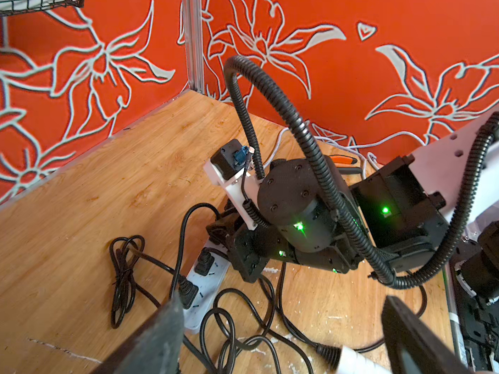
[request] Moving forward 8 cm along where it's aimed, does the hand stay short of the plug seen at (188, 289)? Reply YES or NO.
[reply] YES
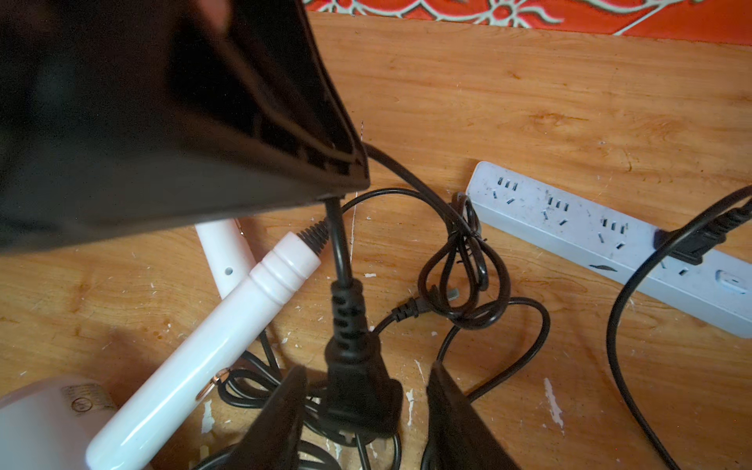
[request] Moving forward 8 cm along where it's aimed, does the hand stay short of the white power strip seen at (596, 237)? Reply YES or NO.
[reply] YES
